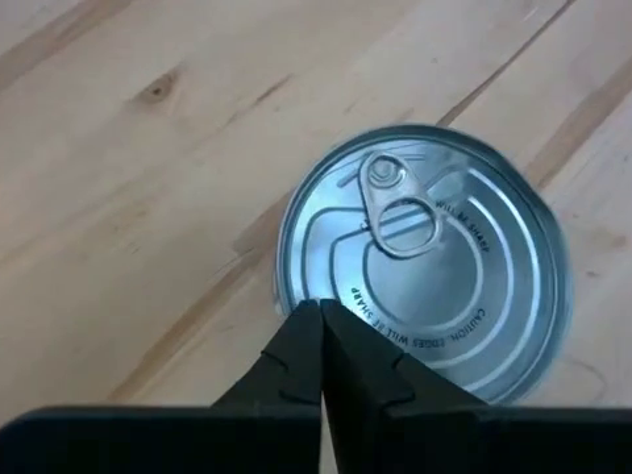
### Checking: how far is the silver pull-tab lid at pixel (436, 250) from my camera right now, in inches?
Around 5.9 inches.

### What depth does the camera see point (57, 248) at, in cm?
It's about 13.4 centimeters away.

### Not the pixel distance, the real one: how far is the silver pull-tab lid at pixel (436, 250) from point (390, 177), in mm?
Approximately 30 millimeters.

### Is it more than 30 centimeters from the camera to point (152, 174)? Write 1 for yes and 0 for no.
0

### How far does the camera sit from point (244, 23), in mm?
Somewhere near 165 millimeters.

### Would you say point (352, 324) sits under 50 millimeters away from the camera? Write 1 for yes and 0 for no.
0

